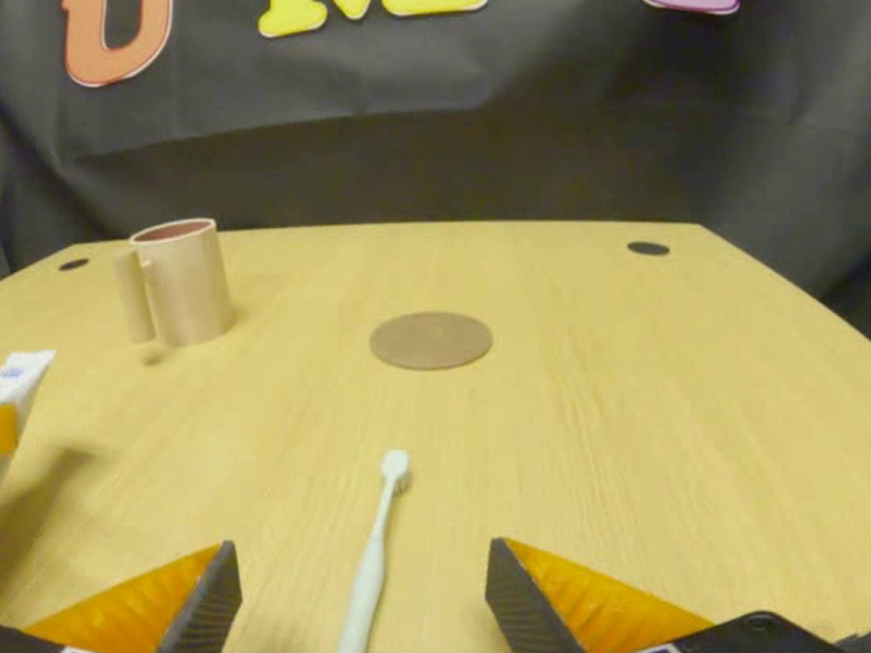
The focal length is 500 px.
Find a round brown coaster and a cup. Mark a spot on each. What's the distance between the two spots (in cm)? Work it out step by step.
Round brown coaster: at (429, 340), depth ≈ 40.0 cm
Cup: at (170, 269), depth ≈ 38.9 cm
Offset in the image plane ≈ 22.1 cm
Depth offset = 40.0 - 38.9 = 1.1 cm
Total distance = √(offset in the image plane² + depth offset²) = √(22.1² + 1.1²) = 22.1 cm
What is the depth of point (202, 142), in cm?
78.9
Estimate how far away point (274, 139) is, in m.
0.756
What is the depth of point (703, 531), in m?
0.187
